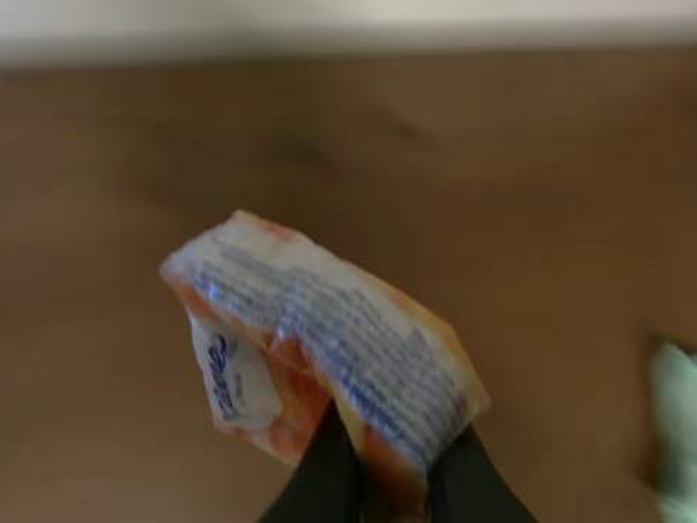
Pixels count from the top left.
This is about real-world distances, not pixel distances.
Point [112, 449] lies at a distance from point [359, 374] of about 22.1 cm.
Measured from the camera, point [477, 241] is 32.3 cm away.
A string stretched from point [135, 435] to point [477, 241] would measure 23.5 cm.
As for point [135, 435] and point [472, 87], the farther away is point [472, 87].
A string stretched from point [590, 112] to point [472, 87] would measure 11.2 cm.
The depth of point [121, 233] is 27.4 cm.
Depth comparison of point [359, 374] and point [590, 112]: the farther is point [590, 112].
